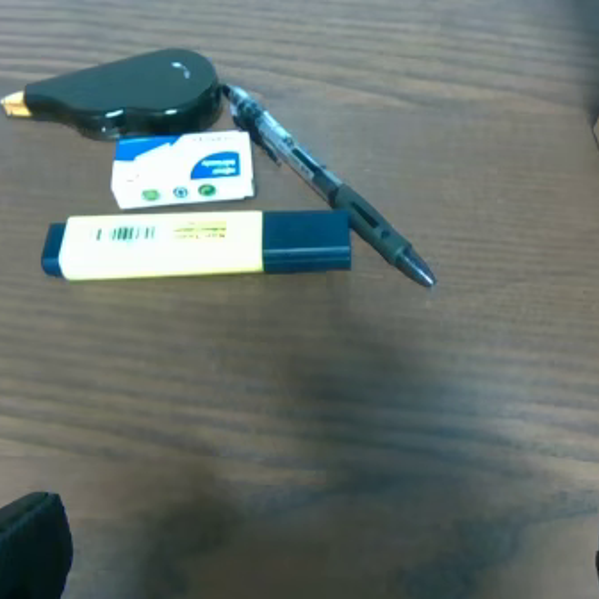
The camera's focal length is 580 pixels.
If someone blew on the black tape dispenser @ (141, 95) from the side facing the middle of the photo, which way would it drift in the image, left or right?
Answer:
left
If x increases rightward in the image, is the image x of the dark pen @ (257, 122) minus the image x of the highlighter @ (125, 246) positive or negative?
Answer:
positive
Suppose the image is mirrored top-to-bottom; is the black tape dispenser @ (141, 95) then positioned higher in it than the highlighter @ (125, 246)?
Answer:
no
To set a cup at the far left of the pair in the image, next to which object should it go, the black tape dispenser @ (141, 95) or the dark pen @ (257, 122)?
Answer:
the black tape dispenser
